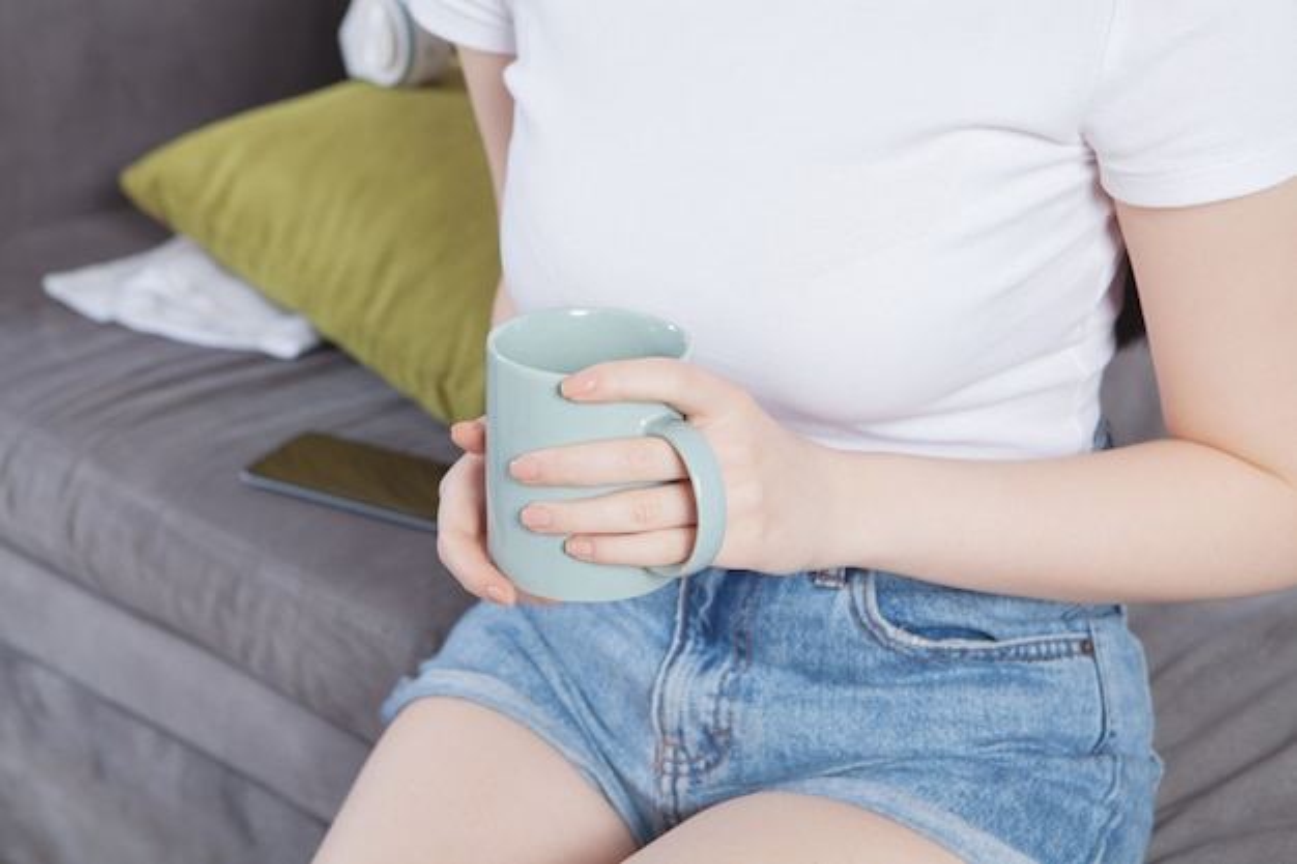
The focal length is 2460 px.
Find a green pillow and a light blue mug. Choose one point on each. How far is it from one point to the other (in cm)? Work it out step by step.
Green pillow: pixel (353, 224), depth ~ 178.9 cm
Light blue mug: pixel (566, 423), depth ~ 102.6 cm
Offset in the image plane ~ 23.3 cm
Depth offset = 178.9 - 102.6 = 76.3 cm
Straight-line distance = sqrt(offset in the image plane**2 + depth offset**2) = sqrt(23.3**2 + 76.3**2) = 79.8 cm
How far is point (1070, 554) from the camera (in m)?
1.124
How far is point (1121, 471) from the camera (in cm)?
113.2
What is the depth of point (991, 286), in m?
1.134
